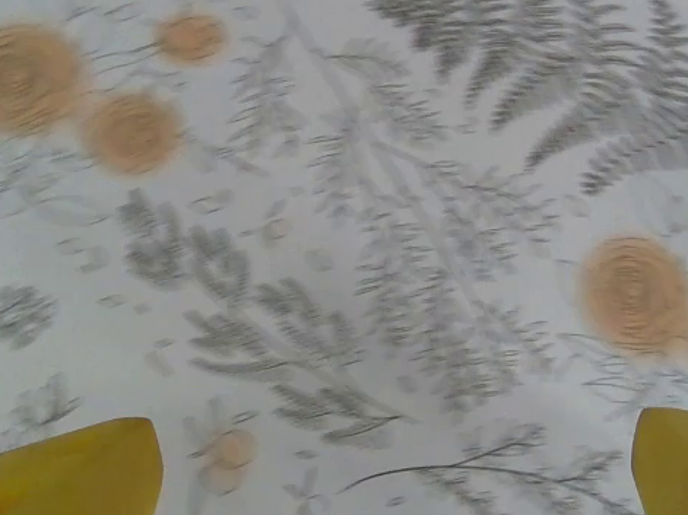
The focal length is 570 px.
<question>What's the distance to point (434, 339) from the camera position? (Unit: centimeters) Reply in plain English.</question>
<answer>From where the picture was taken, point (434, 339) is about 18.0 centimeters away.</answer>
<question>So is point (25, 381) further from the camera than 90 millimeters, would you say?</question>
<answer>Yep.</answer>
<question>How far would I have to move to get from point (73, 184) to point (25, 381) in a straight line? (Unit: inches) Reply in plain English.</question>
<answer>Point (25, 381) lies at a distance from point (73, 184) of about 2.4 inches.</answer>
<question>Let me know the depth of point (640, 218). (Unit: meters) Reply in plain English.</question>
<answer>Measured from the camera, point (640, 218) is 0.191 meters away.</answer>
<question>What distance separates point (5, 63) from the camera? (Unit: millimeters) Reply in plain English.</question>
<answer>The distance from the camera to point (5, 63) is 189 millimeters.</answer>
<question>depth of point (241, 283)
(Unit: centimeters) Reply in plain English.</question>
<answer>From where the picture was taken, point (241, 283) is about 18.0 centimeters away.</answer>
